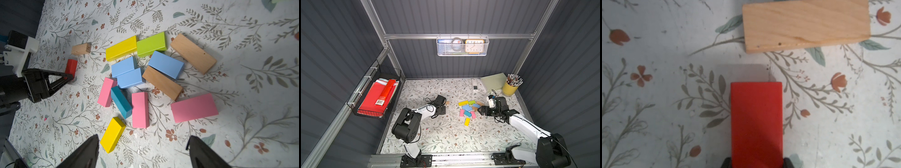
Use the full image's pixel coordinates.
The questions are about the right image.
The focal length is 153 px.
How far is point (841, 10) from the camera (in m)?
0.089
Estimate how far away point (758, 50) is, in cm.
8.6
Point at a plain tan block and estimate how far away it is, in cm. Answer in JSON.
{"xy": [806, 24], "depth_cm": 8.7}
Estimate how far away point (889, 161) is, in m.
0.106
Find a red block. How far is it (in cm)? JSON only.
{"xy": [755, 127], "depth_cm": 8.3}
